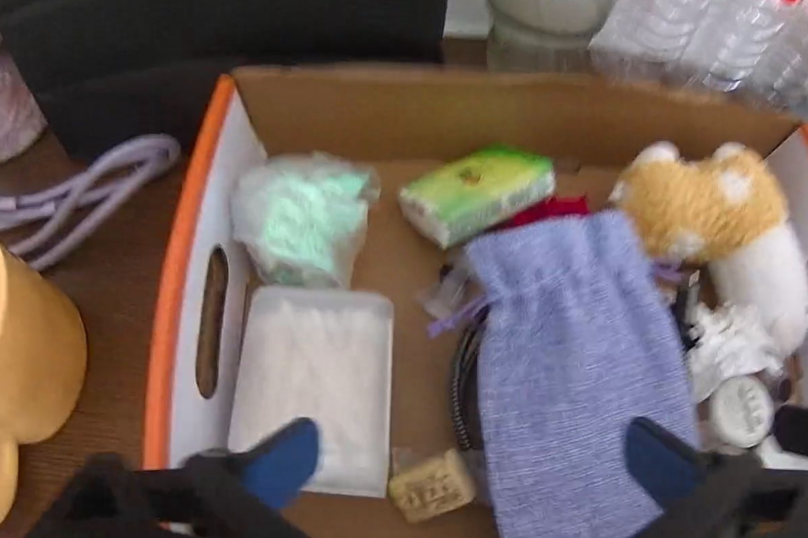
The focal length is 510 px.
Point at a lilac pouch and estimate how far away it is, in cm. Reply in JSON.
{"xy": [572, 380], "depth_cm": 19.7}
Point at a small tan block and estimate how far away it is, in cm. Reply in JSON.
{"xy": [430, 485], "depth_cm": 20.2}
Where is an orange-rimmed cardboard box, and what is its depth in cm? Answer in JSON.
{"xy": [194, 223], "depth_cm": 18.1}
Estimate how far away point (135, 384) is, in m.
0.22
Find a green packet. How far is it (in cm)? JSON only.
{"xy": [477, 192], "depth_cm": 23.7}
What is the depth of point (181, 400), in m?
0.16
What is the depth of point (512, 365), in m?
0.20
